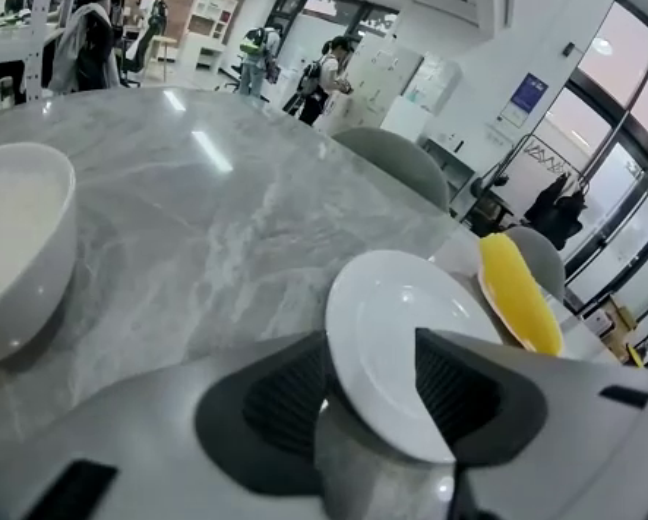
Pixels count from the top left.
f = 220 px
Find which of the surface at (189, 308) and the surface at (356, 63) lies farther from the camera. Use a full sentence. Answer: Of the pair the surface at (189, 308) and the surface at (356, 63), the one farther out is the surface at (356, 63).
Find which of the surface at (174, 180) and the surface at (486, 164) lies farther from the camera. Use a full sentence. Answer: Of the pair the surface at (174, 180) and the surface at (486, 164), the one farther out is the surface at (486, 164).
Find which of the surface at (388, 290) and the surface at (341, 362) lies farther from the camera. Use a full sentence. Answer: Of the pair the surface at (388, 290) and the surface at (341, 362), the one farther out is the surface at (388, 290).
Depth to the surface at (389, 185), please. Measure in millimetres. A rough figure will do. Use a full sentence. Answer: The depth of the surface at (389, 185) is 327 mm.
